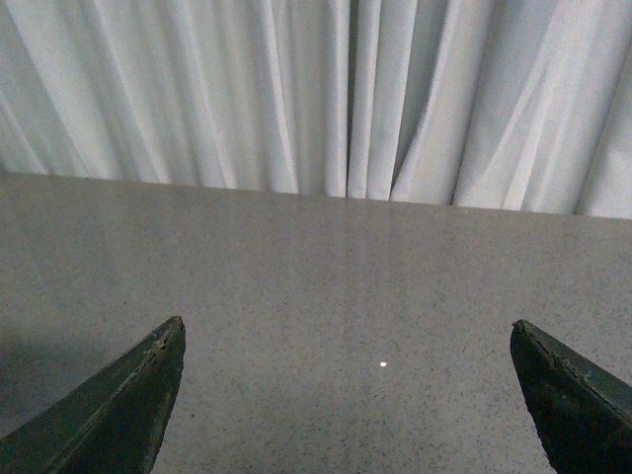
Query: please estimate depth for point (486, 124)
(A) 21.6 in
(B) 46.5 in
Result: A
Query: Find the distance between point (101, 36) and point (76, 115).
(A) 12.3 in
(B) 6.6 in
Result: B
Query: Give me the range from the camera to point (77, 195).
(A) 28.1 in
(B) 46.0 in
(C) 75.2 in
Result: A
